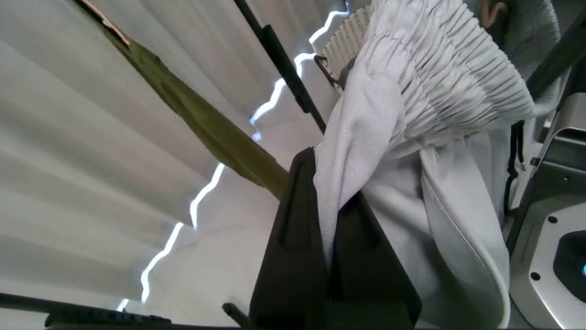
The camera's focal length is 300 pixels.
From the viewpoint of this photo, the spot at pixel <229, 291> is 125.6 centimetres away.
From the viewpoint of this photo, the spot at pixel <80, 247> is 121.2 centimetres away.
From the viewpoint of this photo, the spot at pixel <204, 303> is 127.8 centimetres away.
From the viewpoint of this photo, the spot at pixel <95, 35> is 101.1 centimetres away.
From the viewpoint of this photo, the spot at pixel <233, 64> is 148.9 centimetres away.
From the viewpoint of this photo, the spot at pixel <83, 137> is 109.2 centimetres away.
